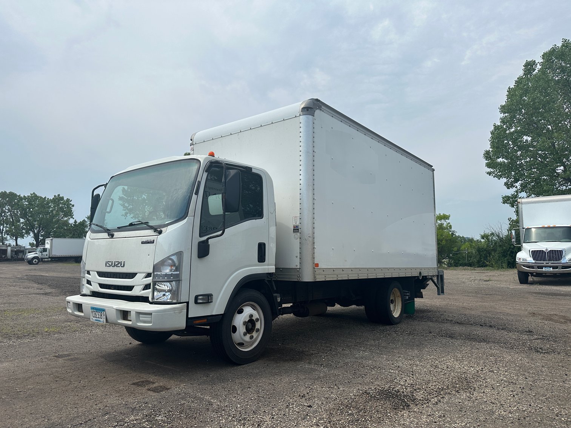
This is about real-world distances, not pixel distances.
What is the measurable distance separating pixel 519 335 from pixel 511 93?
91.7 feet

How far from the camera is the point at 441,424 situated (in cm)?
354

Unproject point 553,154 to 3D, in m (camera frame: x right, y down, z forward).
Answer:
(17.65, -3.93, 27.44)

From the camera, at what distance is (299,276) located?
576cm

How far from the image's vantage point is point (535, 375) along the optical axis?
4914 millimetres

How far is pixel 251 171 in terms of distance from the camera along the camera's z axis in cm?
560

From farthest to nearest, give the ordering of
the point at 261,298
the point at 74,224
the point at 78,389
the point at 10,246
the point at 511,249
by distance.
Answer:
the point at 74,224 → the point at 10,246 → the point at 511,249 → the point at 261,298 → the point at 78,389

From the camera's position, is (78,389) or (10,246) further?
(10,246)

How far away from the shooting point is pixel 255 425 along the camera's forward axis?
3.48m

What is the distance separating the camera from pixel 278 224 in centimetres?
605

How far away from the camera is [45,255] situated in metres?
50.6

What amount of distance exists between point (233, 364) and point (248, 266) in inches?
47.7

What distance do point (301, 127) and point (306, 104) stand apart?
358 millimetres

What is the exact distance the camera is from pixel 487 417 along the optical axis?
369 centimetres

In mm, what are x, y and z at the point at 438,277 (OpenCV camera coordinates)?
(3733, 1558, 10172)

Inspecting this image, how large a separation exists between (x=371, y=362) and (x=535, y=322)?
5005 millimetres

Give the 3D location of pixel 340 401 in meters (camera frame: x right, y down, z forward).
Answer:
(0.53, 1.82, 4.04)

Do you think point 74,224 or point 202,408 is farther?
point 74,224

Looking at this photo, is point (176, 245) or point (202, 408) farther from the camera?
point (176, 245)

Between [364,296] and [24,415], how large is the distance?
19.5ft

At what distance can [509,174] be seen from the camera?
2934cm

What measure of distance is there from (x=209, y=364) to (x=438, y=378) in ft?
9.18

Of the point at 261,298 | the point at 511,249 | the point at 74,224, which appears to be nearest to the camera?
the point at 261,298
